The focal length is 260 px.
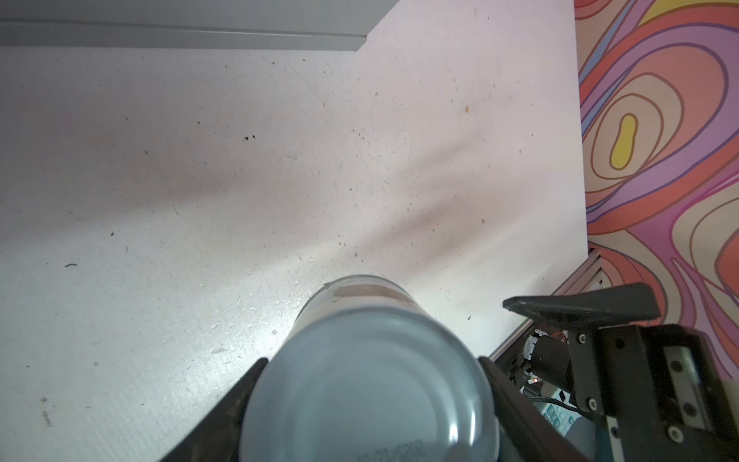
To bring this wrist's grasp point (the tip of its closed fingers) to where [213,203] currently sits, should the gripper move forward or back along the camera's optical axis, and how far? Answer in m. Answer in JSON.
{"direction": "forward", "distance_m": 0.092}

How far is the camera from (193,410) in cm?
18.9

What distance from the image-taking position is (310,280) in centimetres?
22.9

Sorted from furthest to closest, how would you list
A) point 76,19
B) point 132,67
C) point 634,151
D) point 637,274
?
point 637,274 → point 634,151 → point 132,67 → point 76,19

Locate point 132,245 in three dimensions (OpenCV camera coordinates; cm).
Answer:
(-15.4, 1.2, 16.5)

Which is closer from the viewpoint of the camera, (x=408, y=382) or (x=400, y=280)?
(x=408, y=382)

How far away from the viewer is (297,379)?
7.3 centimetres

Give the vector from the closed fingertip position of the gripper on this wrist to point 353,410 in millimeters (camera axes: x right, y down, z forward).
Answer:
(-5, -2, -21)

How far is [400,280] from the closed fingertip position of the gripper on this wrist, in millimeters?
190

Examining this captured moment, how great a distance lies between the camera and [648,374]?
15.7 centimetres

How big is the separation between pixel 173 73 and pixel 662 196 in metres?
0.72

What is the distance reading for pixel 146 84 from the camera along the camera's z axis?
0.16 meters

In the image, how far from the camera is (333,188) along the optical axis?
0.23 m

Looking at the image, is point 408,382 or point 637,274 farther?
point 637,274

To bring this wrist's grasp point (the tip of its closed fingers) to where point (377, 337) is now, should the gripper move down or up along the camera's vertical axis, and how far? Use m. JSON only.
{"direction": "up", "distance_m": 0.021}

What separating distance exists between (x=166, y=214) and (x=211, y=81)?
0.09 metres

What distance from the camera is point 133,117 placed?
0.528 ft

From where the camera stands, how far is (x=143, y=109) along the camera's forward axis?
0.16 meters

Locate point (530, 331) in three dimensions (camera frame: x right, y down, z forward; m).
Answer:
(0.255, 0.159, 0.418)

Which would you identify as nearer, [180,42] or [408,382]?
[408,382]

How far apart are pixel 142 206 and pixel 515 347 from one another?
476 millimetres

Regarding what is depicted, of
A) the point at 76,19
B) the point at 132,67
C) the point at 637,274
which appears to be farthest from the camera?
the point at 637,274

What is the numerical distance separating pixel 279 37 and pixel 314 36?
0.087ft

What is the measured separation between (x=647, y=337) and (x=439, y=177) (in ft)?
0.68

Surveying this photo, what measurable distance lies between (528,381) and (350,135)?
1.494ft

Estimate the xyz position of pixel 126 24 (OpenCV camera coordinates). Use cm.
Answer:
(-13.6, -10.4, 14.2)

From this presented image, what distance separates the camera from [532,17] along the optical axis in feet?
1.24
